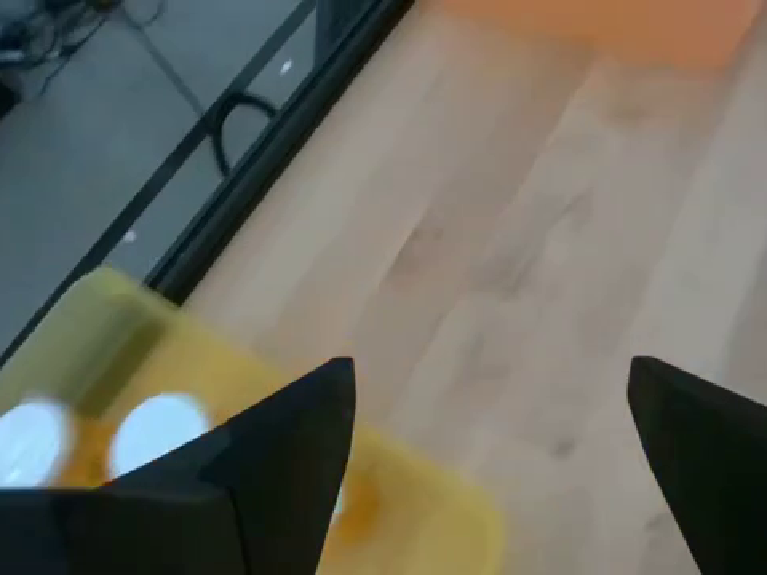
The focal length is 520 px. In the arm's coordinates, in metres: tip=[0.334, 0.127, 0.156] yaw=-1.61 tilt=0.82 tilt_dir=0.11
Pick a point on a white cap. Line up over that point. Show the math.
White cap: pixel (23, 448)
Spot straight below the gripper: (525, 477)
Offset right in the picture ≈ -0.221 m
Offset up in the picture ≈ 0.009 m
Picture right, in the arm's axes = (cos(yaw), sin(yaw)) = (cos(-1.61), sin(-1.61)) = (-0.039, -0.999)
Picture up, in the arm's axes = (-sin(yaw), cos(yaw)) = (0.999, -0.039)
Move = offset right × picture right + offset up × picture up = -0.221 × (-0.039, -0.999) + 0.009 × (0.999, -0.039) = (0.018, 0.220) m
Target = tip + move = (0.334, 0.127) + (0.018, 0.220) = (0.352, 0.347) m
Length of the move = √(0.018² + 0.220²) = 0.221 m
Lined up before the move (within 0.02 m)? 0.221 ≥ 0.02, so no
